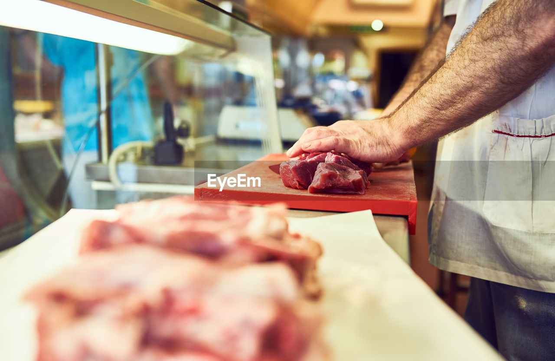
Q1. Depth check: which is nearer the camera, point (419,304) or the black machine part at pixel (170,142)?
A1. Point (419,304).

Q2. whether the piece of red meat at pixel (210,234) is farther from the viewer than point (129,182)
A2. no

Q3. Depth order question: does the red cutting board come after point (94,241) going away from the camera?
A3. yes

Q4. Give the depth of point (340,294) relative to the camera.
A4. Its depth is about 49.9 cm.

